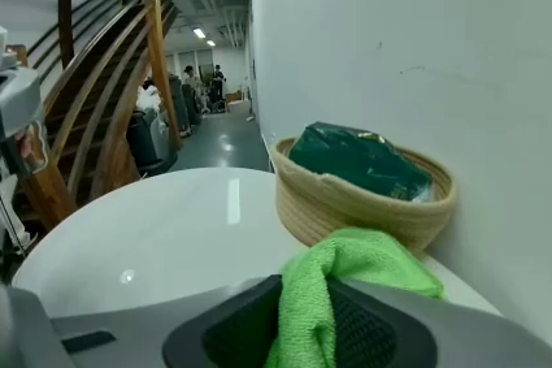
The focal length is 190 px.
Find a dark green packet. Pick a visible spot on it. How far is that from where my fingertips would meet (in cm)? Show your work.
Where the fingertips would meet: at (289, 272), depth ~ 10.7 cm
Dark green packet: at (357, 164), depth ~ 19.4 cm
Forward = object depth - fingertip depth = 19.4 - 10.7 = 8.7 cm
Right of the fingertips ~ 6.5 cm
Down from the fingertips ~ -7.0 cm
Distance = sqrt(forward**2 + right**2 + down**2) = sqrt(8.7**2 + 6.5**2 + (-7.0)**2) = 12.9 cm
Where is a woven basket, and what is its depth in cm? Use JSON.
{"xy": [360, 197], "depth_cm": 15.3}
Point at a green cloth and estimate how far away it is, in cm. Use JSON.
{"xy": [311, 315], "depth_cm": 8.0}
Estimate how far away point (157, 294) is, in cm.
15.6
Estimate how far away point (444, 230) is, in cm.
20.4
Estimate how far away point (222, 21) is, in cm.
333.6
